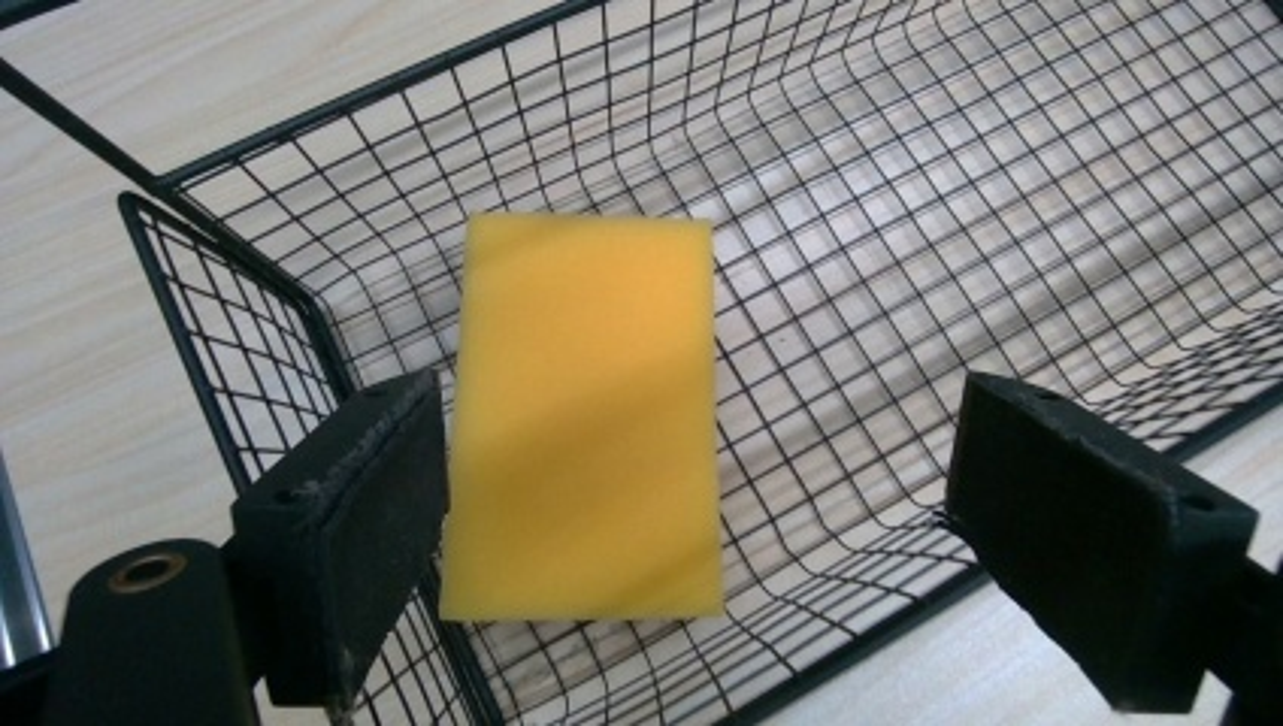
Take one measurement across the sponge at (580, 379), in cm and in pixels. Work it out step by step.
Real size ≈ 10.5 cm
Edges: (580, 216), (580, 618)
Size in the image = 618 - 216 = 402 px
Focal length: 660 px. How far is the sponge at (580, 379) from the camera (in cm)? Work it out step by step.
Distance = focal length · real size / size in the image = 660 · 10.5 / 402 = 17.2 cm
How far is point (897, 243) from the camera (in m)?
0.218
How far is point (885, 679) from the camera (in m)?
0.190
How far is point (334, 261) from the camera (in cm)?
21.1
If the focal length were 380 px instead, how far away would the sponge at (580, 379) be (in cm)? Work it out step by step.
Distance = focal length · real size / size in the image = 380 · 10.5 / 402 = 9.9 cm
